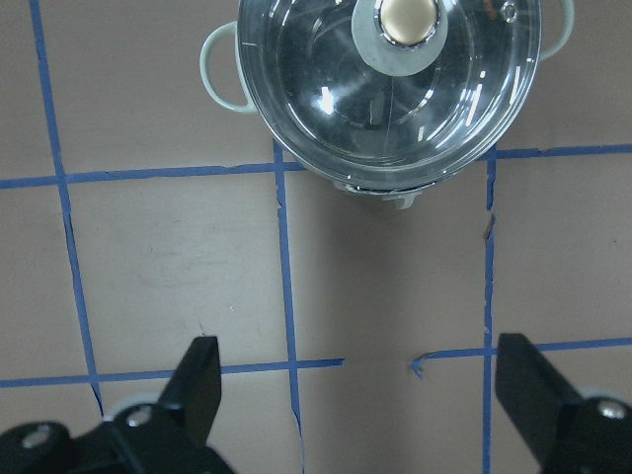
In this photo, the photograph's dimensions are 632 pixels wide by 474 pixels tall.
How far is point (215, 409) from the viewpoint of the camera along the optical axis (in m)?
0.139

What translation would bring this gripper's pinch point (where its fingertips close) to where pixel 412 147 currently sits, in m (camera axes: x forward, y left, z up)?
(0.271, -0.071, 0.120)

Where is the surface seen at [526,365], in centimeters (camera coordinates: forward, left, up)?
(12.3, -5.4, -3.5)

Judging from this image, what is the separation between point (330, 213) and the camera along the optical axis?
528mm

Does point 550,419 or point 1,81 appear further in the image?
point 1,81

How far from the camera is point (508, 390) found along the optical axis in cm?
13.6

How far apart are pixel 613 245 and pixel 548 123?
0.168m

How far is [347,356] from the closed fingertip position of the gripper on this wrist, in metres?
0.415

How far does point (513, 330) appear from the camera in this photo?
56.2 centimetres

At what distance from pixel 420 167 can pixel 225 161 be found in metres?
0.228

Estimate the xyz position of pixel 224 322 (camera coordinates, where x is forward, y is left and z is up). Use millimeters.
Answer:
(546, 117, -103)

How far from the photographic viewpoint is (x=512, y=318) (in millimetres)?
559

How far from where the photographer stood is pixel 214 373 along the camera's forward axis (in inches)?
5.41

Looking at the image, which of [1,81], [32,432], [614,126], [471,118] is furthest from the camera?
[614,126]

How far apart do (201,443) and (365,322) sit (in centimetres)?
44.3

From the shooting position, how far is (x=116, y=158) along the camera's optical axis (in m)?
0.507

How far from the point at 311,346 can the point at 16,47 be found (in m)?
0.457

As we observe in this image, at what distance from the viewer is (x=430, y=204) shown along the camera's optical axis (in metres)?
0.531

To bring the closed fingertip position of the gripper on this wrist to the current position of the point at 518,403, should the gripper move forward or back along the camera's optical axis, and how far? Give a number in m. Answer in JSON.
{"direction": "back", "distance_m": 0.032}

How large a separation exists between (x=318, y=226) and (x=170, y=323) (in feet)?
0.684

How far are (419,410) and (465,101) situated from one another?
1.228 feet

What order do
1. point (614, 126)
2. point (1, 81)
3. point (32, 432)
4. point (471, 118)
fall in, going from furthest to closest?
1. point (614, 126)
2. point (1, 81)
3. point (471, 118)
4. point (32, 432)

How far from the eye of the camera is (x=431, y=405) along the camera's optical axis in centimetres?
57.5

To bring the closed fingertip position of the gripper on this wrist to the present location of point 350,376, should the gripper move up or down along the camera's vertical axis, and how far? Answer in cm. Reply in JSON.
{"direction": "down", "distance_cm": 13.4}

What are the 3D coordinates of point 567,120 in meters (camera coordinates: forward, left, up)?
(0.520, -0.274, 0.129)

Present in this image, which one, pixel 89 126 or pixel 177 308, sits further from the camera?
pixel 177 308
